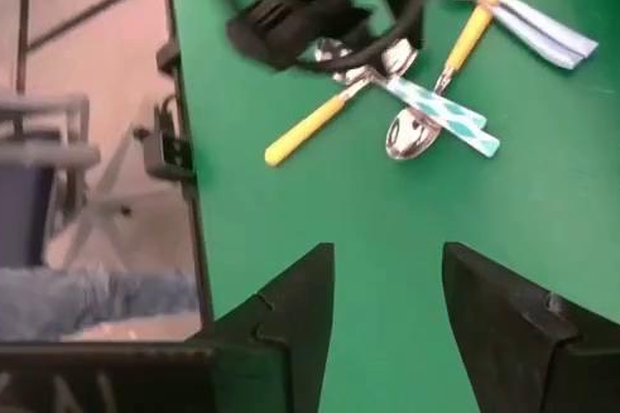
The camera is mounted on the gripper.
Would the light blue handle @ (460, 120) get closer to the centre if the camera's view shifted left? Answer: no
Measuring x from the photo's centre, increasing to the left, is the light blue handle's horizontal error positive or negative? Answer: negative
